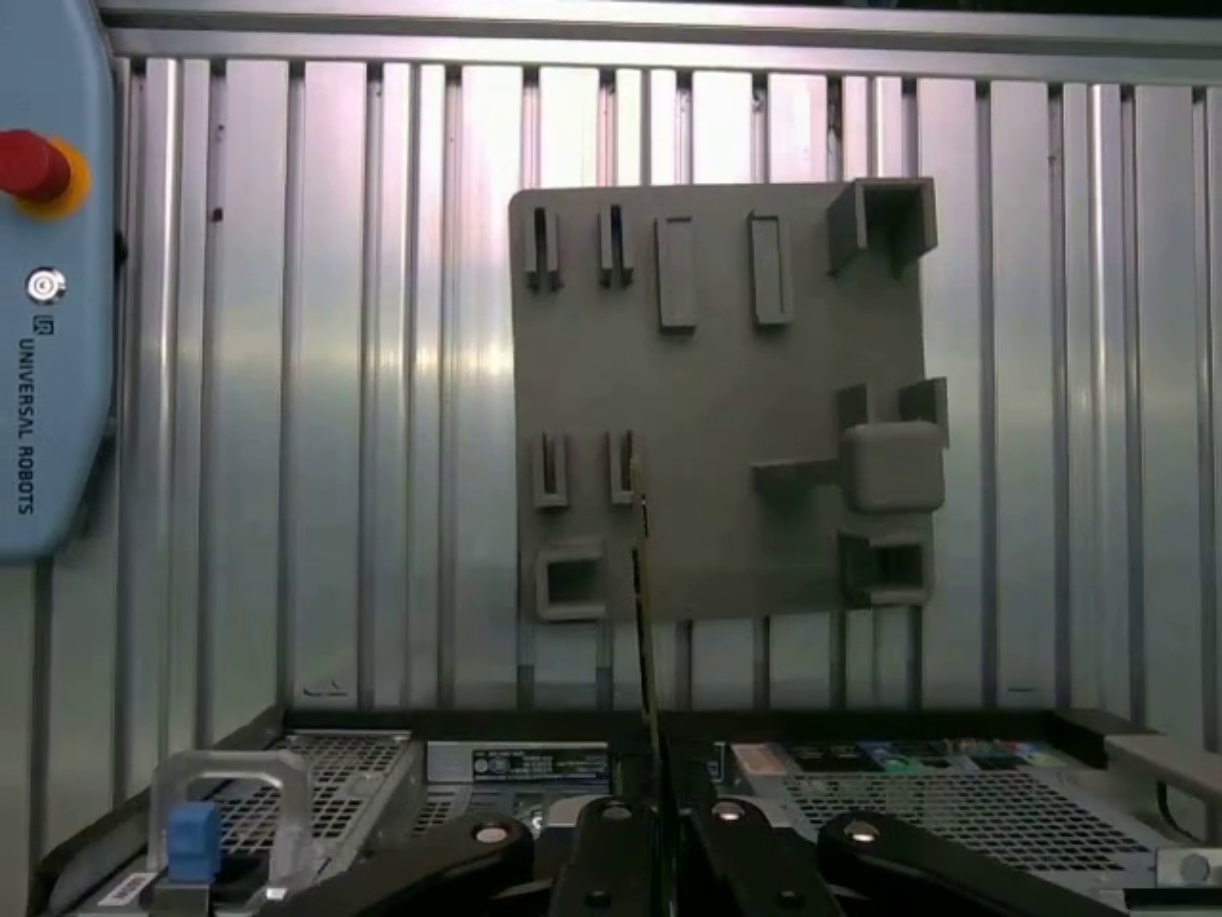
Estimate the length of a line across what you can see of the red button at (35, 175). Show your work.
Real size: about 2.9 cm
Edge pixels: (35, 134), (35, 203)
Size in pixels = 203 - 134 = 69 px
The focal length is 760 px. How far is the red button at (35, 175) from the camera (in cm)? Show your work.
Depth = focal length * real size / size in pixels = 760 * 2.9 / 69 = 31.9 cm
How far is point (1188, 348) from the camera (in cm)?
39.6
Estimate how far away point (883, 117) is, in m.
0.395
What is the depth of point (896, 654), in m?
0.384
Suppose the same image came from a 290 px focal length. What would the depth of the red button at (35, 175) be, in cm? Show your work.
Depth = focal length * real size / size in pixels = 290 * 2.9 / 69 = 12.2 cm
